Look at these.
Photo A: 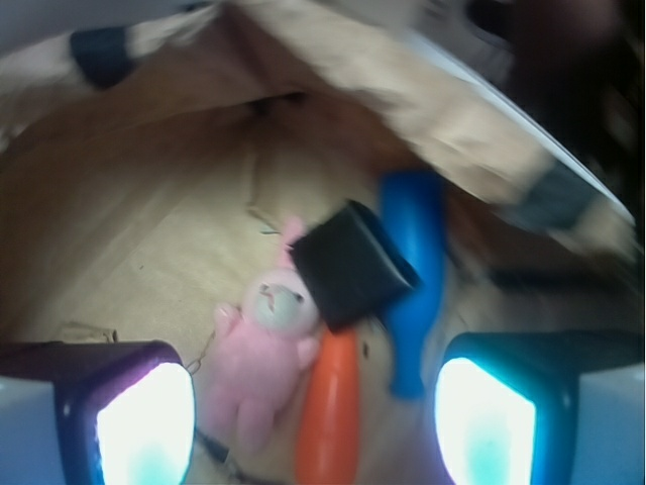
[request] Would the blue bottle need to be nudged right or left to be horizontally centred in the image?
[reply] Left.
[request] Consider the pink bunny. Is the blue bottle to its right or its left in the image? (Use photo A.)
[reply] Right.
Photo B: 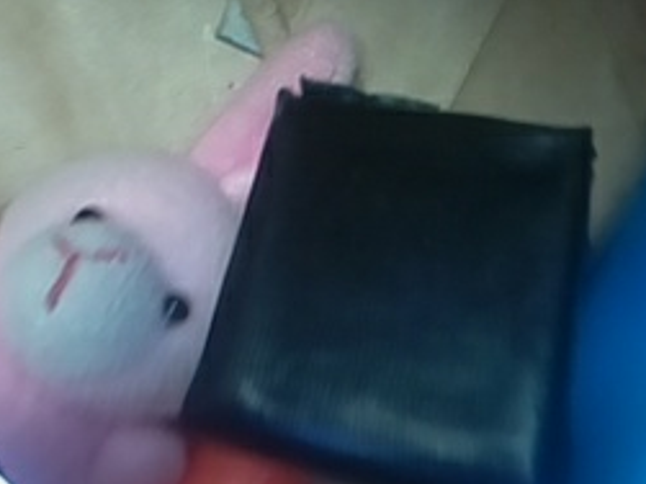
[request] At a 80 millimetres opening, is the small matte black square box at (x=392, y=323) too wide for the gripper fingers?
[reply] No.
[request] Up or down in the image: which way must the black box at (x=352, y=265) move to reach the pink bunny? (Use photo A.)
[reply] Down.
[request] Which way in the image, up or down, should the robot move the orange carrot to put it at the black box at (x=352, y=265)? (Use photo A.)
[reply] Up.
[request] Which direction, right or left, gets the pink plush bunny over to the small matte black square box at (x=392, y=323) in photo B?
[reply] Right.
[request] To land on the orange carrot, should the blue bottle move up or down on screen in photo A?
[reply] Down.
